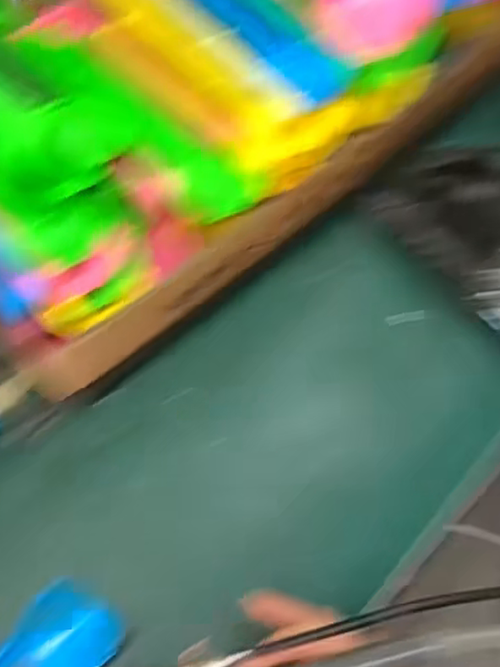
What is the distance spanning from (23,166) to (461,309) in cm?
29.2

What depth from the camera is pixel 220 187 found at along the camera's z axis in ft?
1.192

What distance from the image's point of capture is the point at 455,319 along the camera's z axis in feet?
1.451

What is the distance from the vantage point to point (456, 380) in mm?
446

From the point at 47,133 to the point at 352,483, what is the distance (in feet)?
1.002

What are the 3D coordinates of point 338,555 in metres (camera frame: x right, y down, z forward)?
(0.065, 0.166, 0.450)

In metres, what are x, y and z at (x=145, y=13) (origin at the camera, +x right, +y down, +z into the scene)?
(-0.061, -0.182, 0.388)

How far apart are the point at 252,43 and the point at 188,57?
1.45 inches

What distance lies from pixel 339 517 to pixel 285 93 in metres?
0.286

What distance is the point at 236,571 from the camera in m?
0.433

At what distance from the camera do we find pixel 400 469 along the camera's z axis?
0.457 m

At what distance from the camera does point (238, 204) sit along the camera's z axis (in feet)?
1.215

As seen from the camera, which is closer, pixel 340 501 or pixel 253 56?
pixel 253 56

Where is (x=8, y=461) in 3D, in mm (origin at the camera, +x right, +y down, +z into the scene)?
(-152, 81, 383)

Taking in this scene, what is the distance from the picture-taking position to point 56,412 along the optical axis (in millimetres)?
399

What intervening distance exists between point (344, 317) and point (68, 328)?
19.9 cm

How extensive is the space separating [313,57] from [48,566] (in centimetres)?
33.9

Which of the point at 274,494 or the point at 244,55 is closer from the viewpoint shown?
the point at 244,55

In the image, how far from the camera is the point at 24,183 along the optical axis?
318 millimetres

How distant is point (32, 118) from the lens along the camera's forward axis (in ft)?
1.044

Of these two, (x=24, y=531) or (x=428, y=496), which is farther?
(x=428, y=496)
